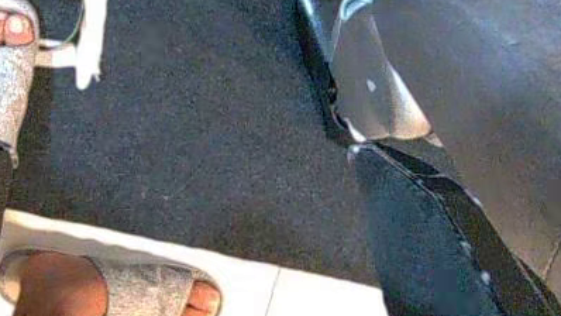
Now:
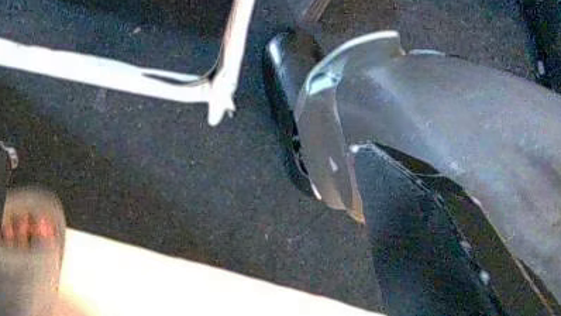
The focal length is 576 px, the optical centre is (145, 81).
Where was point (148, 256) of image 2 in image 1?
[31, 219]
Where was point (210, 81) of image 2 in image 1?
[75, 45]
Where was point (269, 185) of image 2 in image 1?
[143, 145]
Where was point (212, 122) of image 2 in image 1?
[80, 86]
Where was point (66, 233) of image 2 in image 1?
out of view
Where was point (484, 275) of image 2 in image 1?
on the gripper
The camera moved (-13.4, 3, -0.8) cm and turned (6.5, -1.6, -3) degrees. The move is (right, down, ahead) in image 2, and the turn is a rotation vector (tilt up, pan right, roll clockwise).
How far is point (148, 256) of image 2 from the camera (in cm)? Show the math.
Same point in image 1: (31, 219)
Lens distortion: small
Without the rotation = (31, 219) rotated by (-6.5, 1.6, 3) degrees = (35, 283)
Parallax in x = 35 - 148 = -113 px
Pixels from centre = 35 - 145 = -110 px
Depth = (focal length * move right - pixels from centre * move ahead) / parallax = (576 * (-13.4) - (-110) * (-0.8)) / (-113) = (-7718.4 - 88) / (-113) = -7806.4 / (-113) = 69.1 cm
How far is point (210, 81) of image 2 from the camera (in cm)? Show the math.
Same point in image 1: (75, 45)
Lens distortion: small
Without the rotation = (75, 45) rotated by (-6.5, 1.6, 3) degrees = (92, 107)
Parallax in x = 92 - 210 = -118 px
Pixels from centre = 92 - 145 = -53 px
Depth = (focal length * move right - pixels from centre * move ahead) / parallax = (576 * (-13.4) - (-53) * (-0.8)) / (-118) = (-7718.4 - 42.4) / (-118) = -7760.8 / (-118) = 65.8 cm
